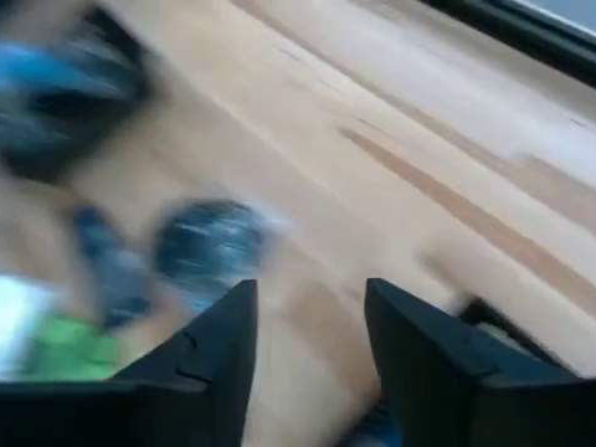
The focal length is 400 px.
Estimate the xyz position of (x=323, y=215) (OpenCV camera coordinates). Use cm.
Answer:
(1.9, -0.6, 30.3)

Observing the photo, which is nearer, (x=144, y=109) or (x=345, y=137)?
(x=345, y=137)

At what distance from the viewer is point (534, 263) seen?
0.266 m

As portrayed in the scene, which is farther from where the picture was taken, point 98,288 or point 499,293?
point 98,288

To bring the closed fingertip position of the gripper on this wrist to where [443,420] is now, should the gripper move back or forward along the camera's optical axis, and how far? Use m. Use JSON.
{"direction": "back", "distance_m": 0.041}

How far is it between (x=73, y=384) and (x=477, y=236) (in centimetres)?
28.2

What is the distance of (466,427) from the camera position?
0.203ft

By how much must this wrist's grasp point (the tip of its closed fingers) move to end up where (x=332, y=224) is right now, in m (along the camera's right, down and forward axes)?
(0.019, -0.018, 0.190)

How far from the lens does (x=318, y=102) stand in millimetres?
338

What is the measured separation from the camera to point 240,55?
0.372m

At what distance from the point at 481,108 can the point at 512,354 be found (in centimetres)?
28.6

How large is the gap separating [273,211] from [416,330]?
23.9 centimetres

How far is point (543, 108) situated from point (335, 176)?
0.521 ft

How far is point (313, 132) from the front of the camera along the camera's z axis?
12.98 inches

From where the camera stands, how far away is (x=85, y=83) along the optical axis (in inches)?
11.91

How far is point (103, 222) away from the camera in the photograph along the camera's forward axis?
314 mm

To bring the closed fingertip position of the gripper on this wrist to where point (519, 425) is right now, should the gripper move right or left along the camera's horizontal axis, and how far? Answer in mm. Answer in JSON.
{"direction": "right", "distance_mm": 22}

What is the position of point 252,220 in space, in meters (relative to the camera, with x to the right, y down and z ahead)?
(-0.034, -0.002, 0.303)

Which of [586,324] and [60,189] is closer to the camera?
[586,324]

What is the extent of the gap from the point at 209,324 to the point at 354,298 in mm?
212

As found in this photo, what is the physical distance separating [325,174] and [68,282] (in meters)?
0.227

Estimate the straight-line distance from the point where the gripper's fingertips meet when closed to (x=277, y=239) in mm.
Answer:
192

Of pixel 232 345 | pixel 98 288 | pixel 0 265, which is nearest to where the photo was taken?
pixel 232 345

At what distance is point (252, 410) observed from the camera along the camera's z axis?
265 mm

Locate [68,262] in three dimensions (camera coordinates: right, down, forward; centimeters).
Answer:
(-19.3, 3.3, 32.8)

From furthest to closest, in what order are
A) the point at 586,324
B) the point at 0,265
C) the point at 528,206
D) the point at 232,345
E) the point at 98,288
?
the point at 0,265 → the point at 98,288 → the point at 528,206 → the point at 586,324 → the point at 232,345

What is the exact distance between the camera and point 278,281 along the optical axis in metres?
0.292
